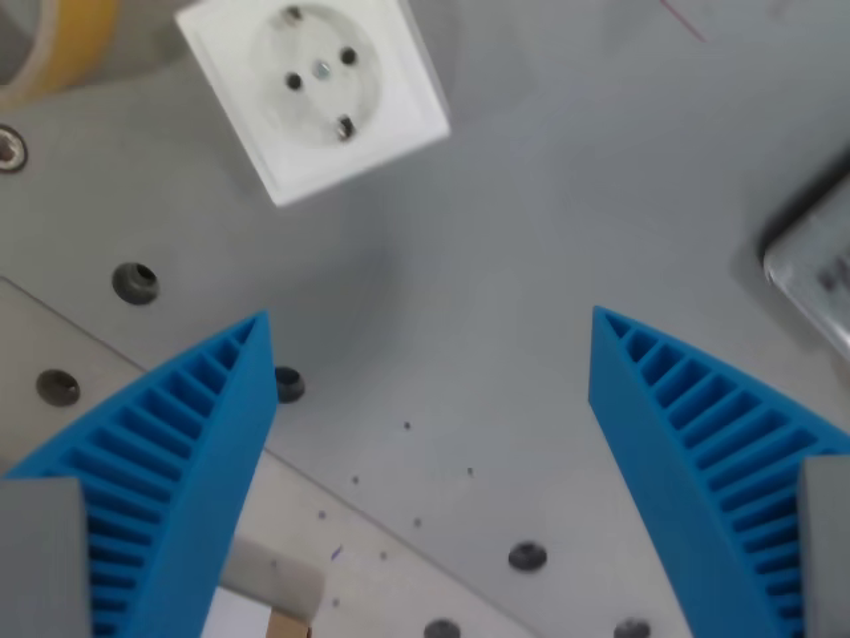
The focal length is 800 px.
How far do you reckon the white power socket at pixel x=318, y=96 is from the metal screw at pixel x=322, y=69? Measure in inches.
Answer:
0.3 in
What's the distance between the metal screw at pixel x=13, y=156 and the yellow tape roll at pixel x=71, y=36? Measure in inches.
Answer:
2.8 in
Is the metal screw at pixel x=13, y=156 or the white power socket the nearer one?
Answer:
the white power socket
